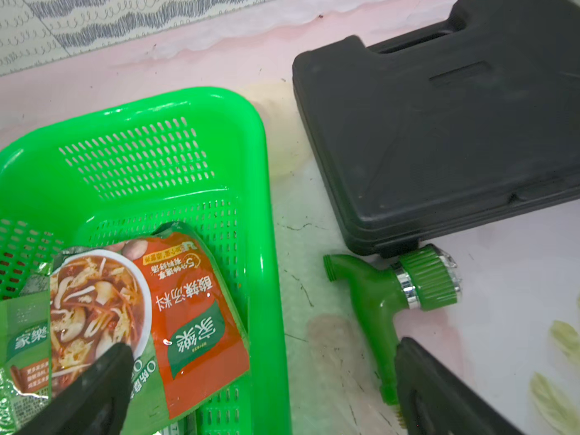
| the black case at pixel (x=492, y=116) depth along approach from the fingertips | 13.4 cm |
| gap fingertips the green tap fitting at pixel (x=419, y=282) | 13.5 cm |
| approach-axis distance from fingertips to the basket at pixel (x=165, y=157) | 19.7 cm |
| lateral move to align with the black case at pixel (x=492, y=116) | 15.9 cm to the right |
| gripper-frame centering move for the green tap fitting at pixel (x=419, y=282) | 10.3 cm to the right; 4.1 cm down |
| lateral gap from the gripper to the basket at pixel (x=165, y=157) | 9.5 cm to the left |
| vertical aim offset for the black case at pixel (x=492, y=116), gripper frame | 4.7 cm up |
